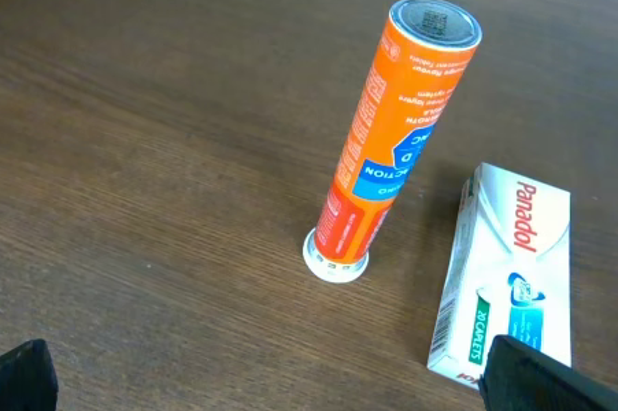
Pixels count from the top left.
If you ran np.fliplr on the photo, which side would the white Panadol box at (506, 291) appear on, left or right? Left
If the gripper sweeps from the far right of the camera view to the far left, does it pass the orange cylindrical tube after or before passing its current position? Before
